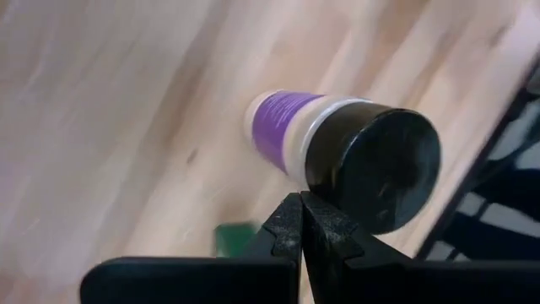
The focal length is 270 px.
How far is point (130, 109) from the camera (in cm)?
15.8
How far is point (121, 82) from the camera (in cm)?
15.3
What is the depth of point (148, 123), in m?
0.164
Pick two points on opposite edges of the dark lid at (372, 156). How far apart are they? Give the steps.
Real size ≈ 5.1 cm
Endpoints: (322, 122), (428, 196)
Apparent size = √((428 - 322)² + (196 - 122)²) = 129 px
